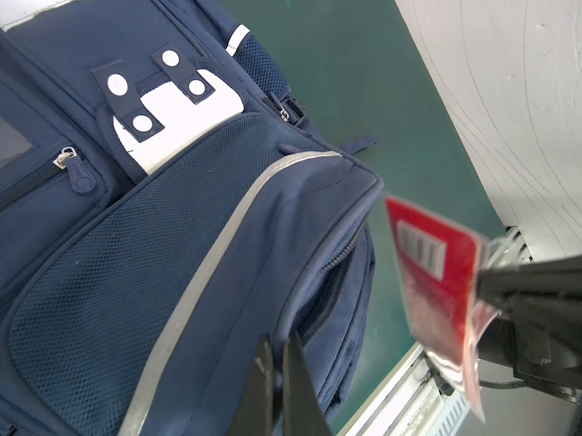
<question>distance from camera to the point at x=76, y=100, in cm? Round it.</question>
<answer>Somewhere near 17 cm.</answer>
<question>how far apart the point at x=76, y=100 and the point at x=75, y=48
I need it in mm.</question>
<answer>roughly 44 mm</answer>
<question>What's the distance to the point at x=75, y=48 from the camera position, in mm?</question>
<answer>Somewhere near 175 mm.</answer>
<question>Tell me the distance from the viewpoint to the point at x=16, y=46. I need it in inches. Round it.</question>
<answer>Its depth is about 6 in.</answer>
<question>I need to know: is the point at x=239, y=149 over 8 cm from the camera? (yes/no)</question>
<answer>Yes</answer>
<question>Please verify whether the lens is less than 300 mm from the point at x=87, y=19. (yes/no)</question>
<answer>Yes</answer>
